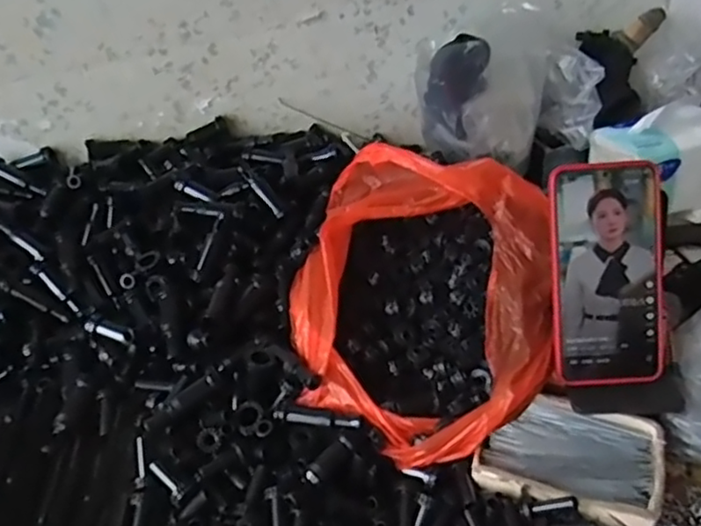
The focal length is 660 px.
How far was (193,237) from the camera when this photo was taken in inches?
24.15

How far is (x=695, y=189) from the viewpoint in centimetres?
68.5

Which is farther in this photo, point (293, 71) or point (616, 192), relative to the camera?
point (293, 71)

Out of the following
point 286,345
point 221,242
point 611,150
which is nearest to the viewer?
point 286,345

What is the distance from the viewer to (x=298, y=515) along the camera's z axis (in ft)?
1.486

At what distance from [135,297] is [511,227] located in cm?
33.6

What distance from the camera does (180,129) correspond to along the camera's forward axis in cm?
73.1

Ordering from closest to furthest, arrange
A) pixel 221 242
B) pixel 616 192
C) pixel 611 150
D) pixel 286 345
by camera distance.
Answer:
pixel 616 192, pixel 286 345, pixel 221 242, pixel 611 150

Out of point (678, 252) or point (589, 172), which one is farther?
point (678, 252)

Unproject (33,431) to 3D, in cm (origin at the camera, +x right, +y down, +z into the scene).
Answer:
(-24.3, 12.9, 50.4)

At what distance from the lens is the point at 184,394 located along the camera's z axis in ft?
1.658

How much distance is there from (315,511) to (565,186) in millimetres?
292

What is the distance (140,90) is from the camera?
27.32 inches

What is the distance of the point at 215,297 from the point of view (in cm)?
55.8

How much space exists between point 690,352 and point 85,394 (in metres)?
0.485

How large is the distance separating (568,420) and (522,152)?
315mm

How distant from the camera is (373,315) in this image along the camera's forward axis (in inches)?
22.31

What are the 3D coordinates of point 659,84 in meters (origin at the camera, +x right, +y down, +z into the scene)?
(0.340, -0.197, 0.722)

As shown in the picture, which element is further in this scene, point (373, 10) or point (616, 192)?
point (373, 10)

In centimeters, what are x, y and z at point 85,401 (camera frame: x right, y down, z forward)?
(-21.0, 11.0, 52.1)

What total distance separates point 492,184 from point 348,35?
0.948ft

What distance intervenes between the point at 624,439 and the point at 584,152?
0.345 meters

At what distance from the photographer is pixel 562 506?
450 millimetres
